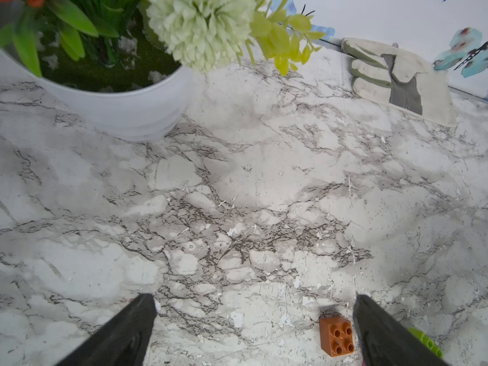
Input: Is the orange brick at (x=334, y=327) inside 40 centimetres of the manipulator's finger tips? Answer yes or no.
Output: Yes
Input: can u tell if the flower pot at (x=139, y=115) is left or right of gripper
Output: Left
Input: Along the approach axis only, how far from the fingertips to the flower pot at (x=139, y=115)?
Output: 10.4 centimetres
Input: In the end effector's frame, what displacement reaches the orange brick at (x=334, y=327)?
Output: Right: 9.8 centimetres, down: 15.9 centimetres and forward: 8.4 centimetres
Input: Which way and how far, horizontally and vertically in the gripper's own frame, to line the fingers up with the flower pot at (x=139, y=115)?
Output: Left: 8.7 centimetres and up: 6.3 centimetres
